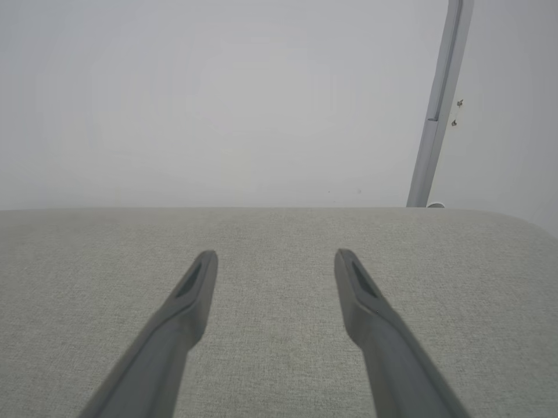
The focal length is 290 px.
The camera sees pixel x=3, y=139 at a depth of 0.581 m.
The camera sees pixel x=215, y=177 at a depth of 0.623 m.
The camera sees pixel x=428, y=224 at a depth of 0.398 m.
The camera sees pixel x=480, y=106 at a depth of 0.608 m.
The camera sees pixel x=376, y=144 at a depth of 0.589 m.
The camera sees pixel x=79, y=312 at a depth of 0.276 m.
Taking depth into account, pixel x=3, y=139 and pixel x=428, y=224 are 0.829 m apart.
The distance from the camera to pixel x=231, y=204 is 0.652 m.
